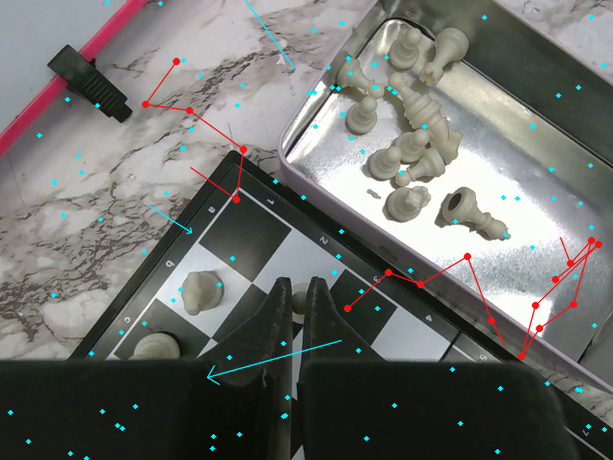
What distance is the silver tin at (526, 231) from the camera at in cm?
21.8 centimetres
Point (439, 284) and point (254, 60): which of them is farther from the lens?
point (254, 60)
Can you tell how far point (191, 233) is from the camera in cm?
19.7 centimetres
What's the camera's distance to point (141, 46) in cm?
22.1 centimetres
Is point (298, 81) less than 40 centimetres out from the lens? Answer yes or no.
yes
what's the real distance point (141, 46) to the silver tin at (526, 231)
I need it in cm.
22.7 centimetres
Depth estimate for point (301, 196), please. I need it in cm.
20.2 centimetres
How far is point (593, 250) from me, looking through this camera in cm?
21.8 centimetres
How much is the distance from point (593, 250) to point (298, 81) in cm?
18.5 centimetres
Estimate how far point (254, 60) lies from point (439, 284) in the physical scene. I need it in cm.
14.9 centimetres
